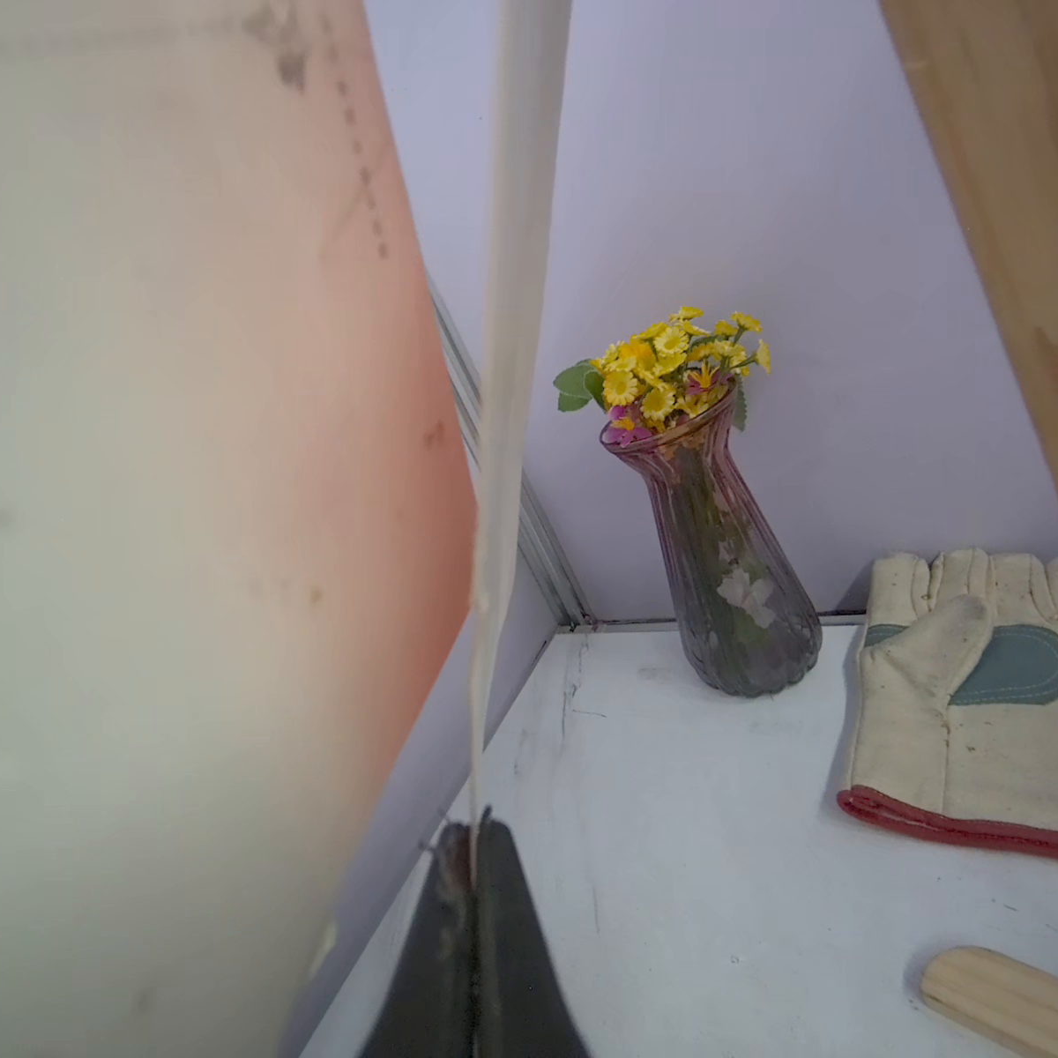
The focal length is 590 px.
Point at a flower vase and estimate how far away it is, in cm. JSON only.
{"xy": [739, 597], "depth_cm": 42.4}
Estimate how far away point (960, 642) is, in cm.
38.1
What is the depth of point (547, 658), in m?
0.625
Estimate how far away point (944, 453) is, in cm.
43.6
